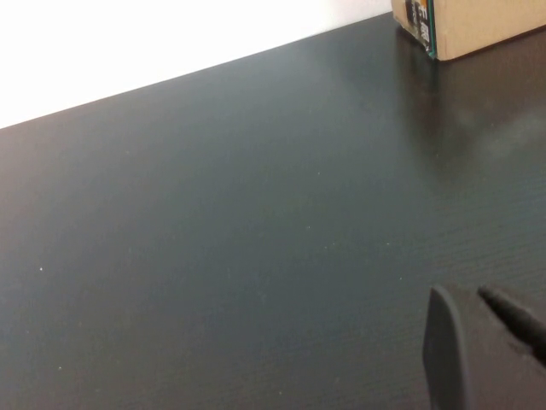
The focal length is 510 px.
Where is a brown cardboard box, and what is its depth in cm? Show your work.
Location: (478, 26)
Edges: (405, 30), (531, 30)
Apparent size = 531 - 405 = 126 px
Actual size ~ 10.7 cm
Depth = focal length * actual size / apparent size = 510 * 10.7 / 126 = 43.3 cm
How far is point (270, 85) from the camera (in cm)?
50.5
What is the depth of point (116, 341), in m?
0.325
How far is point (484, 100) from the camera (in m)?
0.386
